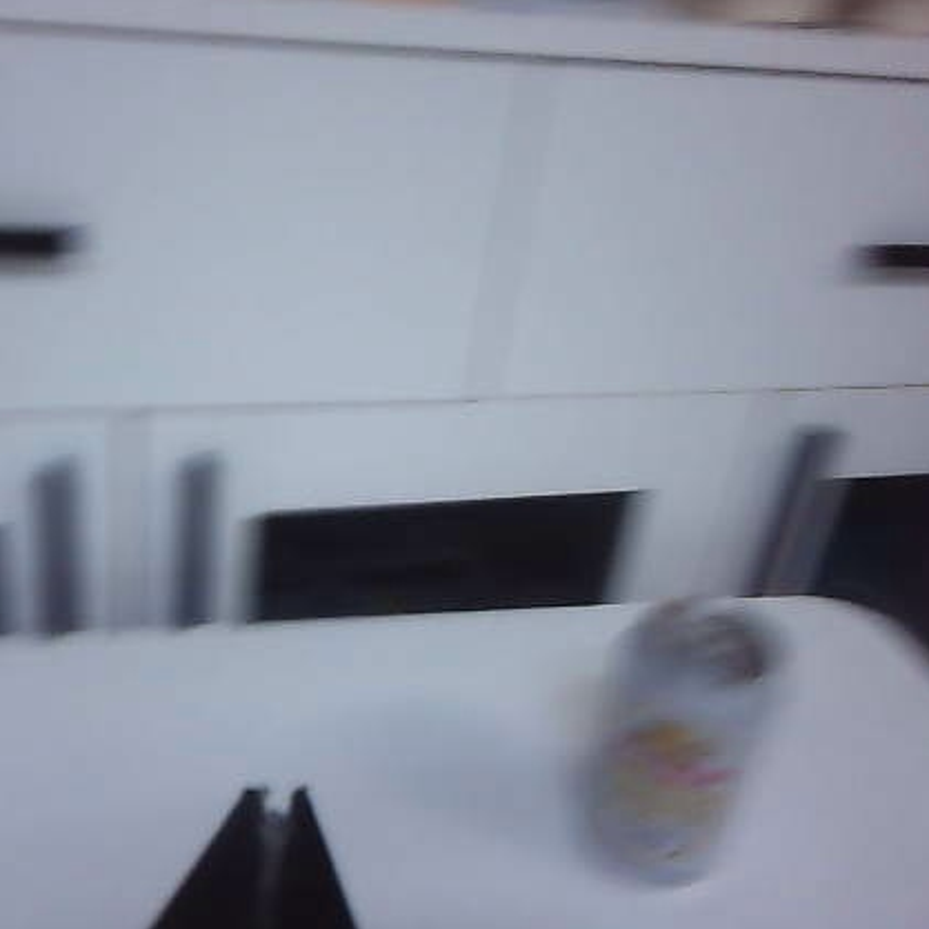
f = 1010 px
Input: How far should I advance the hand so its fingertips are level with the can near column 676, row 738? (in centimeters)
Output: Approx. 23.0 centimeters.
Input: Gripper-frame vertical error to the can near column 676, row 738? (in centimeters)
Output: 23.0 centimeters down.
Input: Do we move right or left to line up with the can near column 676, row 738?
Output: Right.
